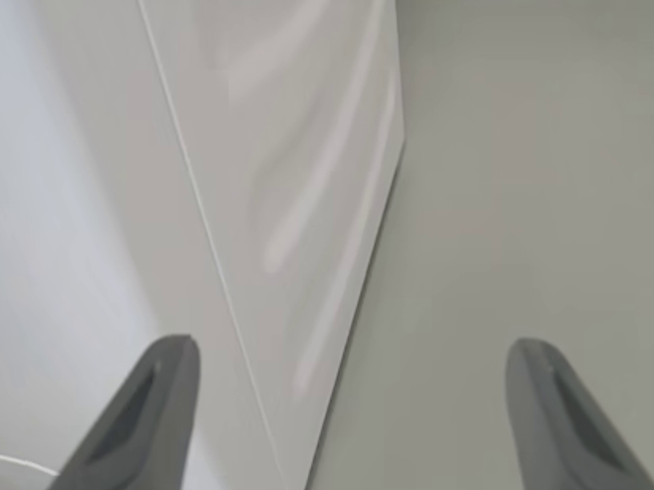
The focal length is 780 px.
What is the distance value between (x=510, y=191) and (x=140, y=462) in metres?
0.637

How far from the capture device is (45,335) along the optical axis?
28.1 centimetres

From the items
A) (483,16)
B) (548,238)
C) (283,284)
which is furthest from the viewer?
(483,16)

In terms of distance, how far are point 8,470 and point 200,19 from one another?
8.92 inches

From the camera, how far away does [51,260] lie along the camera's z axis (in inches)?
9.89

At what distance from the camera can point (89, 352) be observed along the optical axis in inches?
11.06

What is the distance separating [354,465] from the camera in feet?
1.607

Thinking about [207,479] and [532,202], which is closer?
[207,479]

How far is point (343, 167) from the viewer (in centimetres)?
52.8

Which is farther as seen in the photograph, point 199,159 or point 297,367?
point 297,367

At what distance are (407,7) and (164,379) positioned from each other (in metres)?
0.961

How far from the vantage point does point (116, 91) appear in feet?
0.786

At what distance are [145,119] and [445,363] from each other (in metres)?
0.347

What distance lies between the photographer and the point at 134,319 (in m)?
0.264

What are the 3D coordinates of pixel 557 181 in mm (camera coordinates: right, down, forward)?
(201, -56, 694)

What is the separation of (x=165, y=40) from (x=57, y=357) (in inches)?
4.77

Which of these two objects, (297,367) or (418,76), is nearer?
(297,367)

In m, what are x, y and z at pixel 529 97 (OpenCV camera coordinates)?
(0.202, -0.150, 0.804)

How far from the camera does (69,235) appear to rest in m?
0.242

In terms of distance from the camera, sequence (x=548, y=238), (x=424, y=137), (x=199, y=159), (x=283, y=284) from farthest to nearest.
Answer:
(x=424, y=137) > (x=548, y=238) > (x=283, y=284) > (x=199, y=159)

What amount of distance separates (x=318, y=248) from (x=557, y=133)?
1.220ft

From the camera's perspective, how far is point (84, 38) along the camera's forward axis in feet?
0.726

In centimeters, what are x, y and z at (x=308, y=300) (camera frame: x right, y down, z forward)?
(-1.3, 3.2, 45.6)
